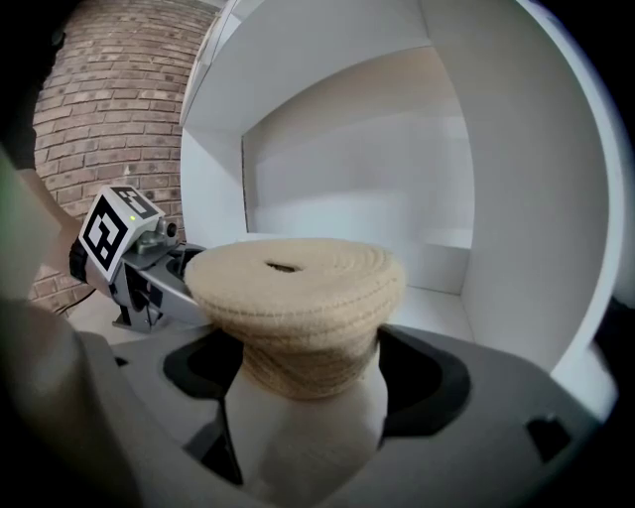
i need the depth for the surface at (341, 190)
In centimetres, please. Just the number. 40.8
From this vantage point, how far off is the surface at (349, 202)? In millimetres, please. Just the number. 403
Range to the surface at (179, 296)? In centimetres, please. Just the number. 9.7
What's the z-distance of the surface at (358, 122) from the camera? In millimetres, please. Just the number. 325
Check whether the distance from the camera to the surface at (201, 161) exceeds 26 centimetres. Yes
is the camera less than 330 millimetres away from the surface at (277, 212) No
